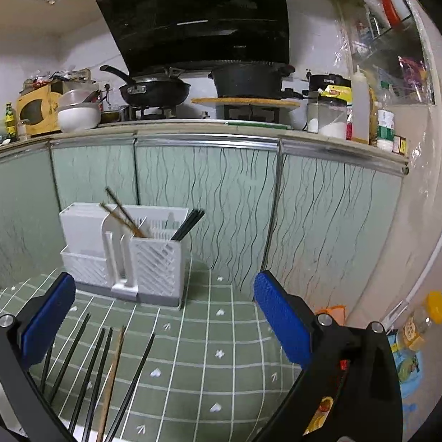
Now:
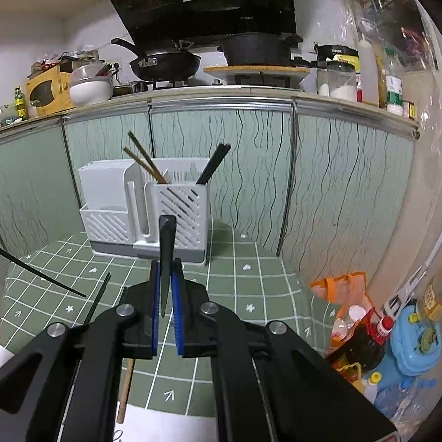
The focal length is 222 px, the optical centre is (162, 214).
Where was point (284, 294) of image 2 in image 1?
[254, 341]
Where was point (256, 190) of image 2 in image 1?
[237, 228]
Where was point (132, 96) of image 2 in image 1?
[118, 126]
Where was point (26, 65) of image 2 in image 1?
[19, 79]
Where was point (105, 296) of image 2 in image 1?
[84, 336]
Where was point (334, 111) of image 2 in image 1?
[321, 151]
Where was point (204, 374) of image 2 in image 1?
[173, 413]
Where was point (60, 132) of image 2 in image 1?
[47, 157]
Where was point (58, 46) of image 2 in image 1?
[51, 62]
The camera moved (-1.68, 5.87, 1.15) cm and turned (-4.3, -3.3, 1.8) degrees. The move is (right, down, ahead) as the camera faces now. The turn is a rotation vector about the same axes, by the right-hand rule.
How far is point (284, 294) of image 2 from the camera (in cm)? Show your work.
Same point in image 1: (254, 341)
Lens distortion: too large to triangulate
Depth by eye: about 30.8 cm
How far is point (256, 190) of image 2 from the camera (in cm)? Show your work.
Same point in image 1: (237, 228)
Lens distortion: too large to triangulate
Depth by eye: about 63.0 cm
